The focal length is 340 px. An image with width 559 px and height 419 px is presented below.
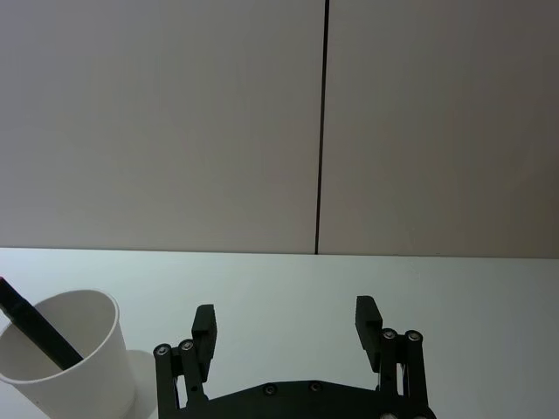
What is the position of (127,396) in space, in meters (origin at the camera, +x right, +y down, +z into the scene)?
(-0.155, 0.189, 0.343)

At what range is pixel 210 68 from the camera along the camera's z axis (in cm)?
44.4

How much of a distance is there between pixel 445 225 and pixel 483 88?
212 mm

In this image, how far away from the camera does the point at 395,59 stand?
427mm

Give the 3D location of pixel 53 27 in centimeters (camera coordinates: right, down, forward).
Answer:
(-28.5, -22.9, 42.7)

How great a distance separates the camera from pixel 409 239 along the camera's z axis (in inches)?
22.21

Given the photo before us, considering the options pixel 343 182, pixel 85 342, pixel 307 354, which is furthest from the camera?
pixel 343 182

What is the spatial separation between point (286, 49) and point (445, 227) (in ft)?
1.202

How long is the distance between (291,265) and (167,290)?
0.630ft

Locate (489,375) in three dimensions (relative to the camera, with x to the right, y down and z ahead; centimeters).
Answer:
(24.2, 19.3, 39.4)

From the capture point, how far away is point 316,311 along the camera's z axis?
1.561 ft

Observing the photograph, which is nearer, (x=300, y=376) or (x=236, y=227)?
(x=300, y=376)

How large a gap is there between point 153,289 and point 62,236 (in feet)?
0.724

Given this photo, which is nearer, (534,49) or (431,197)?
(534,49)

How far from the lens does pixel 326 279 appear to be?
523mm

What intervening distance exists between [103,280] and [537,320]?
0.629 metres

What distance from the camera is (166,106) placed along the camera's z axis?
1.546 ft

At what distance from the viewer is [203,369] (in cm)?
14.4

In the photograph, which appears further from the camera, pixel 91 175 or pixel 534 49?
pixel 91 175

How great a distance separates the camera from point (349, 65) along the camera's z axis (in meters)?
0.433

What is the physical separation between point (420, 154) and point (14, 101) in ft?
1.896

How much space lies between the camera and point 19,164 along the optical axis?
1.728ft

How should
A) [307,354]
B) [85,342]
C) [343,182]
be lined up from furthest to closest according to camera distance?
[343,182] > [307,354] > [85,342]
